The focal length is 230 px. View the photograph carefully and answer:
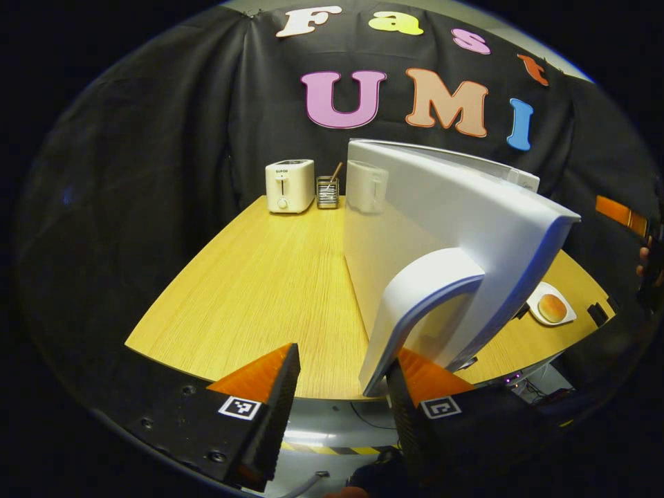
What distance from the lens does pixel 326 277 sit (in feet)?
1.286

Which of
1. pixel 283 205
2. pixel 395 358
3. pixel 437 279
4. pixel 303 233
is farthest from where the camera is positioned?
pixel 283 205

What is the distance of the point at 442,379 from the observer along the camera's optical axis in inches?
3.41

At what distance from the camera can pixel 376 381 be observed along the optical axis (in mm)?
129

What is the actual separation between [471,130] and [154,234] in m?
1.158

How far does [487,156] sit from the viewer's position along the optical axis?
2.220ft

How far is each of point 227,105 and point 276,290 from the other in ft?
2.695

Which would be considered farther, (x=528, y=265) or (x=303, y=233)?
(x=303, y=233)

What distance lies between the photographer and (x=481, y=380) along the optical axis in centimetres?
18.2

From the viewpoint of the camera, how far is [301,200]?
634 mm

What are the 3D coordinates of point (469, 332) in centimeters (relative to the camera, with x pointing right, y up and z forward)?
(6.7, -4.6, 8.5)

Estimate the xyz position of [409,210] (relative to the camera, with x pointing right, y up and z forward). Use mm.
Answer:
(54, 31, 147)

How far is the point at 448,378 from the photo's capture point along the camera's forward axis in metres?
0.086

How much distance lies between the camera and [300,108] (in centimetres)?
67.2

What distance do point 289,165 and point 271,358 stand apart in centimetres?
57.8

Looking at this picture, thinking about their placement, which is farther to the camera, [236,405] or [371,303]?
[371,303]

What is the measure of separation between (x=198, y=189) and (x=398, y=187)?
2.370 ft

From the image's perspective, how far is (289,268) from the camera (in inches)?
16.14

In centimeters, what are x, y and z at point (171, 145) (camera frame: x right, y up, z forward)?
(-47.0, 34.2, 44.6)

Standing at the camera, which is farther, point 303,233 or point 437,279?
point 303,233

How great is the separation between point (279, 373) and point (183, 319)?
0.861 ft

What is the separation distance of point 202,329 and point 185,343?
0.121 ft

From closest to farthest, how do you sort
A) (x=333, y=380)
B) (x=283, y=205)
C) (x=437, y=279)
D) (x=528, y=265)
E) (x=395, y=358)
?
(x=528, y=265), (x=437, y=279), (x=395, y=358), (x=333, y=380), (x=283, y=205)
